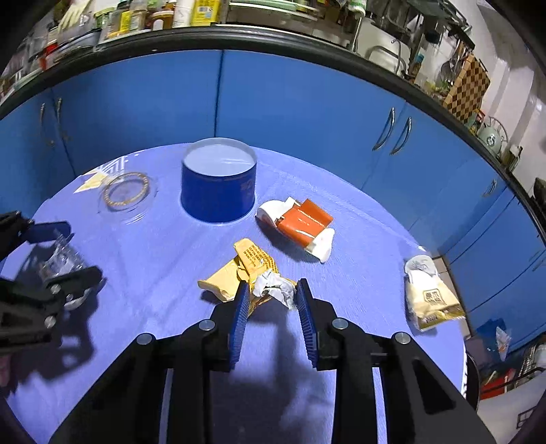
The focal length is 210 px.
Query: Give me the depth of the crumpled yellow wrapper at (246, 269). [cm] Round it.
Result: It's roughly 14 centimetres from the lens.
Query: Tell me if the spot at pixel (288, 310) is nearer to the camera than 10 centimetres. Write 1 for yes and 0 for no.
Result: 0
Query: Is it the spot at pixel (125, 137) or the spot at pixel (235, 324) that's closer to the camera?
Result: The spot at pixel (235, 324) is closer to the camera.
Query: Please report the distance between the lens and the spot at pixel (156, 109). [cm] Round it.
Result: About 29 centimetres.
Query: Check whether the distance from the camera to the spot at pixel (196, 271) exceeds 30 centimetres. Write 1 for yes and 0 for no.
Result: 0
